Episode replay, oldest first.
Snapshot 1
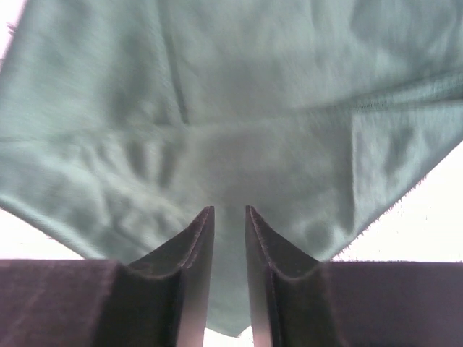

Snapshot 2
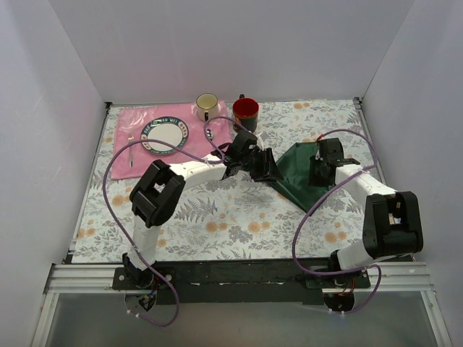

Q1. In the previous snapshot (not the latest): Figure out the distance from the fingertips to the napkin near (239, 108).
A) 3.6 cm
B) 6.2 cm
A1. B) 6.2 cm

